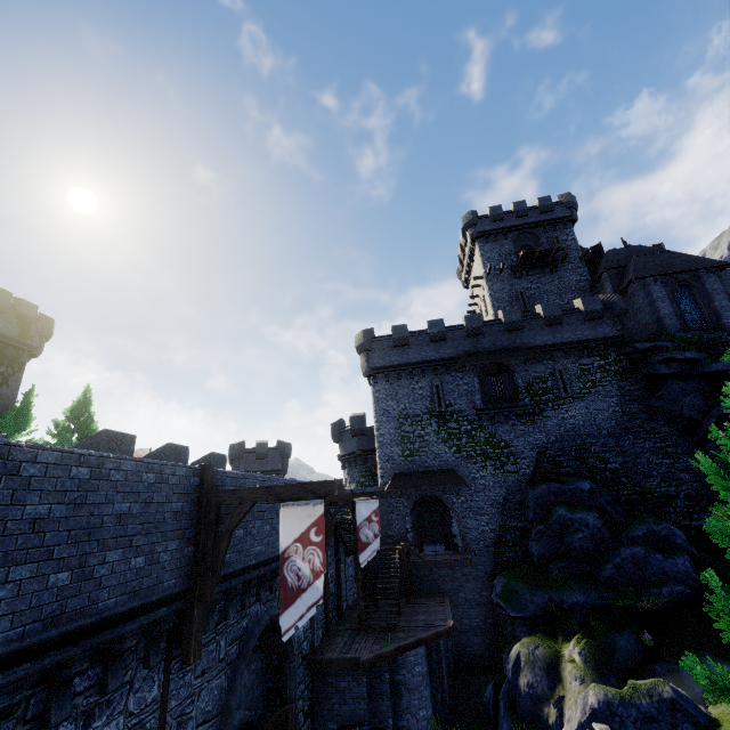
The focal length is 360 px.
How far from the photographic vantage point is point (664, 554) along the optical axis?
18734 millimetres

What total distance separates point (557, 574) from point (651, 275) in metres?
23.6

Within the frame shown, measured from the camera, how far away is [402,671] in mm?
15570

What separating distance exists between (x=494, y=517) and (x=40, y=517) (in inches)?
1015

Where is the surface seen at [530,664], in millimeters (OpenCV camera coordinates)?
(7517, 13561, 16531)

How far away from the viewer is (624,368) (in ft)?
89.0

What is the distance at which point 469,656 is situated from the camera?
22891 mm

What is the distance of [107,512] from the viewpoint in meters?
6.25

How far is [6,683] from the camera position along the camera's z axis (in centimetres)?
459

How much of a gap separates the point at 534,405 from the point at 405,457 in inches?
412

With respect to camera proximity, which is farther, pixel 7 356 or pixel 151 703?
pixel 7 356

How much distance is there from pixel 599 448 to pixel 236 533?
81.7 ft

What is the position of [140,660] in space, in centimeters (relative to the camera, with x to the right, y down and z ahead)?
(-437, 577, 711)

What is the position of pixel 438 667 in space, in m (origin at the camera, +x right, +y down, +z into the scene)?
(3.52, 14.48, 17.45)

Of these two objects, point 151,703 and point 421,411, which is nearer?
point 151,703

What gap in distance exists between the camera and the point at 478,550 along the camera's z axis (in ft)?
81.6

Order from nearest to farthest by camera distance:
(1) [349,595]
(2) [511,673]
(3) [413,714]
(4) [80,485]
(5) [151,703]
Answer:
(4) [80,485] < (5) [151,703] < (3) [413,714] < (2) [511,673] < (1) [349,595]

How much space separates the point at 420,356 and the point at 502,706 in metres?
21.0

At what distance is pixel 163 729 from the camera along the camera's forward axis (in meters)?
7.45

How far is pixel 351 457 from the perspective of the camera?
33812 millimetres

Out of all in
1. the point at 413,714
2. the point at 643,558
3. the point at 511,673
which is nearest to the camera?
the point at 413,714

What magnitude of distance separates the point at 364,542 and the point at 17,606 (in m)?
13.7

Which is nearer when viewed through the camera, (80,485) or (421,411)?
(80,485)
